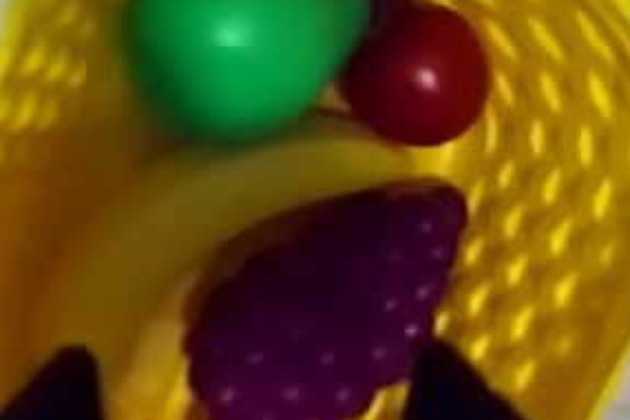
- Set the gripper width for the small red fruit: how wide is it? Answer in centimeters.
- 4.4 centimeters
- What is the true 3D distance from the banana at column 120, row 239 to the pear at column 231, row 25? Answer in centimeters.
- 7.6 centimeters
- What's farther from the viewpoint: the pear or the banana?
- the banana
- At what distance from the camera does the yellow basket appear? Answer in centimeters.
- 23.6 centimeters
